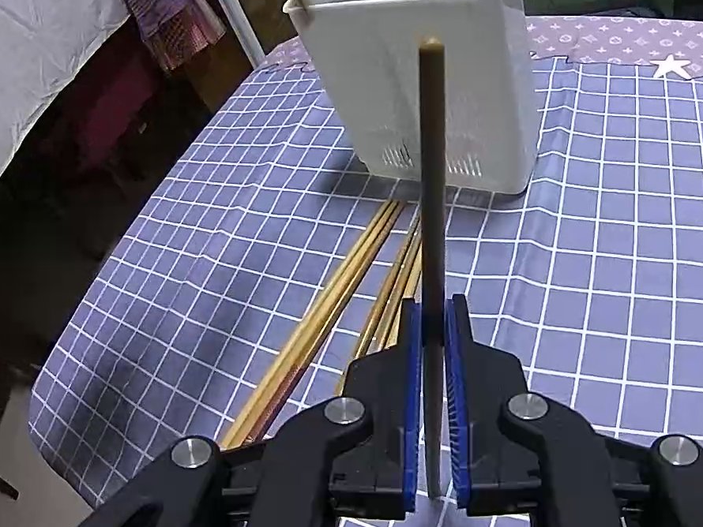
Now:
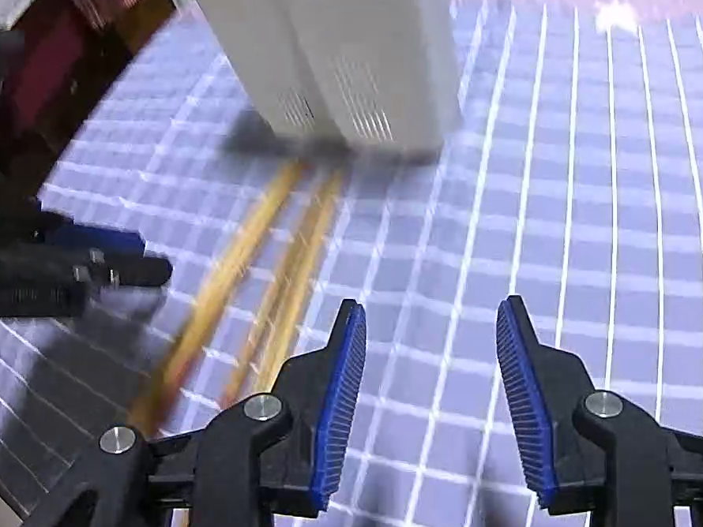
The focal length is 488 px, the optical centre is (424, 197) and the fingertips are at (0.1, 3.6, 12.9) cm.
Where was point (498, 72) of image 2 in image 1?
[571, 119]
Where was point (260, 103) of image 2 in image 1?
[360, 148]
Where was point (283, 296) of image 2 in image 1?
[385, 317]
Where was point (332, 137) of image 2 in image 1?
[429, 179]
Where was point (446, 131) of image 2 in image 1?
[529, 172]
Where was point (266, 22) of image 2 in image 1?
[377, 77]
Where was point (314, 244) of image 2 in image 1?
[414, 271]
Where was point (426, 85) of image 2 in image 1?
[517, 134]
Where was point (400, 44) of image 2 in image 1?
[494, 98]
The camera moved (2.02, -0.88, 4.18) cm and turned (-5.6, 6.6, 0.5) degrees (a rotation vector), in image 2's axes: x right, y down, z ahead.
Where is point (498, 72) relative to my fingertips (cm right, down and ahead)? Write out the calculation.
Same point in image 1: (571, 119)
Lens distortion: too large to triangulate
Depth by eye ≈ 34.1 cm
Right of the camera ≈ 5.4 cm
Down from the camera ≈ -9.0 cm
Offset = (right, down, depth) − fingertips = (5.4, -9.0, 34.1) − (0.1, 3.6, 12.9) = (5.3, -12.6, 21.2) cm
Between the fingers? no
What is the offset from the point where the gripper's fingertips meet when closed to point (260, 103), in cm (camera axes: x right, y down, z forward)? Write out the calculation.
Same point in image 1: (360, 148)
Lens distortion: too large to triangulate
Depth by eye ≈ 31.6 cm
Right of the camera ≈ -11.2 cm
Down from the camera ≈ -6.4 cm
Offset = (right, down, depth) − fingertips = (-11.2, -6.4, 31.6) − (0.1, 3.6, 12.9) = (-11.3, -10.0, 18.7) cm
Between the fingers? no
